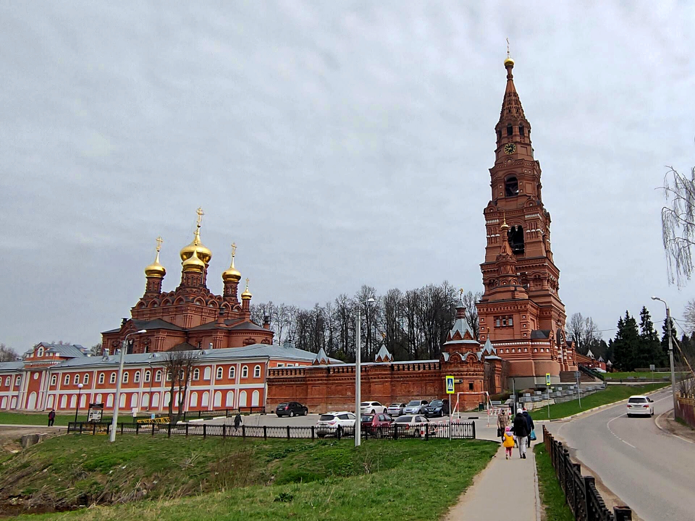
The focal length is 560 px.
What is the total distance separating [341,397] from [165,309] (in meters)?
32.9

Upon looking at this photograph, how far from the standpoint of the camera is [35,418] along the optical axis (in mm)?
52180

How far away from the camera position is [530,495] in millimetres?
10452

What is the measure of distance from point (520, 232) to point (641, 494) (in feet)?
159

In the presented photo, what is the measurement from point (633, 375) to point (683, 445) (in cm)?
5751

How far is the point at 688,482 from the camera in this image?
462 inches

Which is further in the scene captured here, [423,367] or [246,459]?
[423,367]

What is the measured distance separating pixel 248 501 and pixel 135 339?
2443 inches

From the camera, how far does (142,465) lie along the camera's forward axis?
24472mm

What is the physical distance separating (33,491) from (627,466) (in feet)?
73.5

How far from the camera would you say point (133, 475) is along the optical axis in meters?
23.4

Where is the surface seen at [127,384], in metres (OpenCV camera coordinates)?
(-22.12, 12.72, 62.11)

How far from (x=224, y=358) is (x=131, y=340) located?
339 inches

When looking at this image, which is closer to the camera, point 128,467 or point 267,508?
point 267,508

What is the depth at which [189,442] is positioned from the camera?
28572mm

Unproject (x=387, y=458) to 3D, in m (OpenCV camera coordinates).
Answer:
(1.41, 6.77, 19.29)

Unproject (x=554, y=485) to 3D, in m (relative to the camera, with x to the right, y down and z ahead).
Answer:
(4.45, 4.85, 11.63)

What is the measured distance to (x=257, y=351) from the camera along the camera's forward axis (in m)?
56.3

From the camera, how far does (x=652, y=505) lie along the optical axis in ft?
31.7

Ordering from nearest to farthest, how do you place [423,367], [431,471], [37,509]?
[431,471], [37,509], [423,367]

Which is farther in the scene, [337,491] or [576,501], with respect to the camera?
[337,491]

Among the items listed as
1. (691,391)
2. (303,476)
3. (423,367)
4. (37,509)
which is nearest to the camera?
(303,476)

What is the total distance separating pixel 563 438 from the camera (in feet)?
75.3
